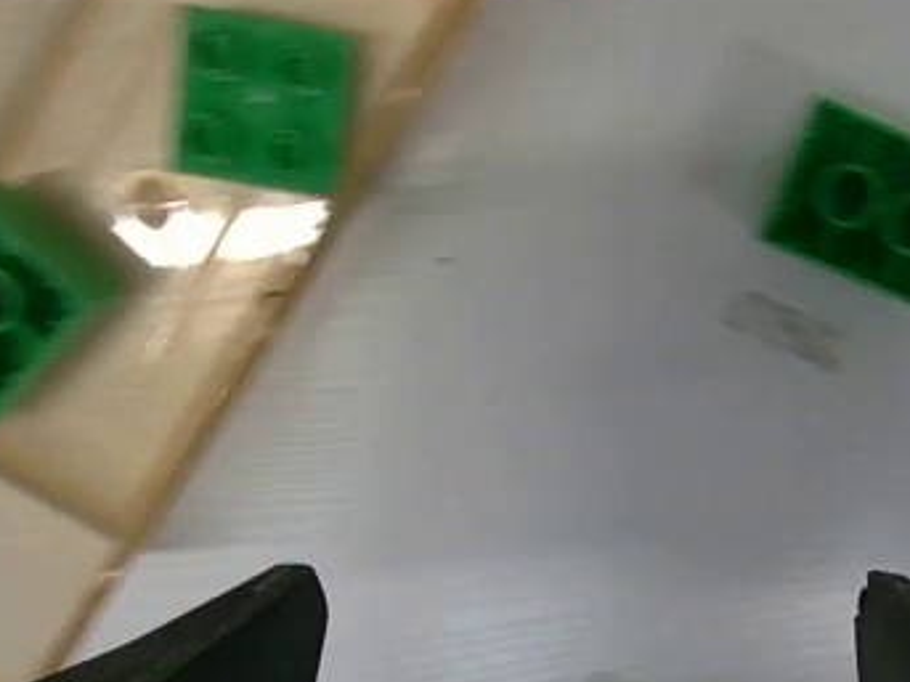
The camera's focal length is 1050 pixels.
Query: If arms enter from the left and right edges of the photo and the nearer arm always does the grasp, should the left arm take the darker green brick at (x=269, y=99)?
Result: yes
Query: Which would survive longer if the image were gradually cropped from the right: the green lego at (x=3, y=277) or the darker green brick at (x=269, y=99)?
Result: the green lego
